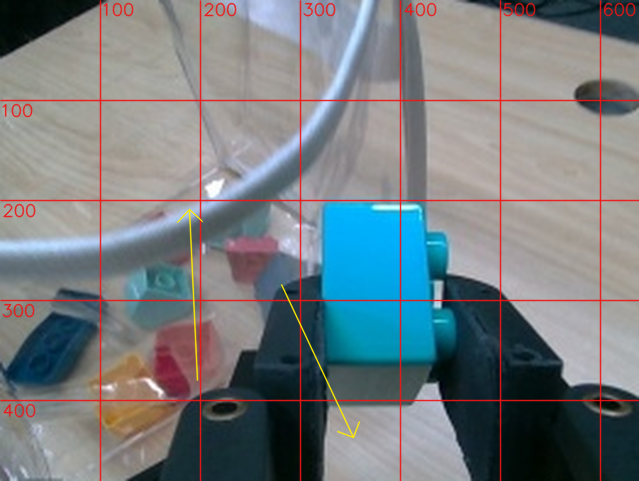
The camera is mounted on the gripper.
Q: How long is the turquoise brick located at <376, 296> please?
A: ~0.041m
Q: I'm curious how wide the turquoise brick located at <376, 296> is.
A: ~0.020m
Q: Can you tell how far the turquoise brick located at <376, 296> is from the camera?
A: ~0.097m
